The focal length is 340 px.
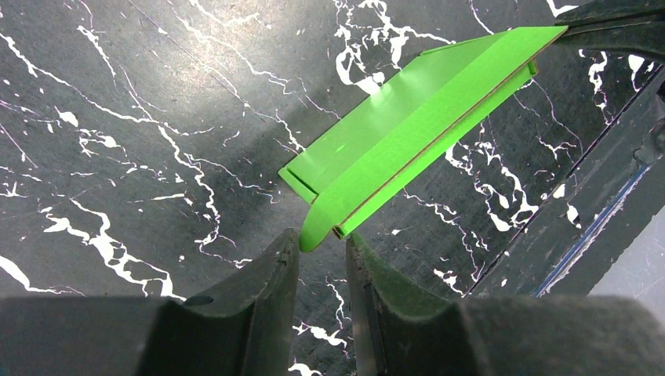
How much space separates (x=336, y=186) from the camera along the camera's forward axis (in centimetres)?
14.1

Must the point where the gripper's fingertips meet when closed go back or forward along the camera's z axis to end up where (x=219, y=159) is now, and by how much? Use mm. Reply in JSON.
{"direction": "forward", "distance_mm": 60}

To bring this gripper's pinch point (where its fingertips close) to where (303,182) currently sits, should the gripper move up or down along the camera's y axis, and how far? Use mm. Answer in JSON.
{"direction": "up", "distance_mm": 22}

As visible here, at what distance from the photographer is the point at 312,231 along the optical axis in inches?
5.57

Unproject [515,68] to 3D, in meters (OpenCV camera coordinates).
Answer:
(0.079, -0.051, 0.140)

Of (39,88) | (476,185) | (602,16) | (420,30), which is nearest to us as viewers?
(602,16)

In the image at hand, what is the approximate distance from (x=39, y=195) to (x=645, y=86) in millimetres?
467

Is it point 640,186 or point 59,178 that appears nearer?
point 59,178

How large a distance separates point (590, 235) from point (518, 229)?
8.9 cm

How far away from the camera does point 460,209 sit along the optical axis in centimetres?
26.9

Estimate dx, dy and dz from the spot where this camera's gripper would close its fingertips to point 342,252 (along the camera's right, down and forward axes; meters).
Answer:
(0.014, 0.027, 0.100)

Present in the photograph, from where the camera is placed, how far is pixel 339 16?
0.209m

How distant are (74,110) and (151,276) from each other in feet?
0.350

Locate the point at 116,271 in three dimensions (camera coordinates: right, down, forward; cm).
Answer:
(-13.0, 5.0, 20.8)

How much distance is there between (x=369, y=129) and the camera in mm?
174

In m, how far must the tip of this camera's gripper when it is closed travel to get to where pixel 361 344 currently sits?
0.069

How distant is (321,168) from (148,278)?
136 mm

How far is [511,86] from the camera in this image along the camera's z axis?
0.158m

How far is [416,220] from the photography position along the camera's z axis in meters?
0.260

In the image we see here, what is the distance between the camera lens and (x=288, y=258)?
0.103 metres

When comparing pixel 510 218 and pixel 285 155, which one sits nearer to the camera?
pixel 285 155

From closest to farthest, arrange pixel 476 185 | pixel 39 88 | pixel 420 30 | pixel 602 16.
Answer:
pixel 602 16, pixel 39 88, pixel 420 30, pixel 476 185

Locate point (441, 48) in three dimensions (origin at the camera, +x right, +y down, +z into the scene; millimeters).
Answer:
(71, -89, 210)

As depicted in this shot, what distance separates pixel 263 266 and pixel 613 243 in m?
0.382

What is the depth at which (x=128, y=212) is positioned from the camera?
20.2 cm

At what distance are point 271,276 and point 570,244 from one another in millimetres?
336

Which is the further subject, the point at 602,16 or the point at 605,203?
the point at 605,203
